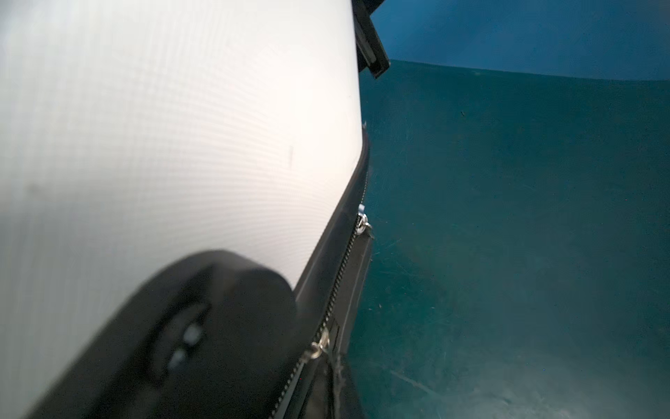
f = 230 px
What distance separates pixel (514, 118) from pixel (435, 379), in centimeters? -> Around 31.0 centimeters, point to point.
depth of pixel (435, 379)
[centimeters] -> Pixel (435, 379) sits about 15.9 centimeters away.
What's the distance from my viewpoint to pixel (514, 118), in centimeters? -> That's 29.9 centimeters.
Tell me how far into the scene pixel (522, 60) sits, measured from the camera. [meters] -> About 0.353 meters.
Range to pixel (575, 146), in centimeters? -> Maybe 26.2 centimeters.
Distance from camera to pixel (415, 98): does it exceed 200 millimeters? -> Yes
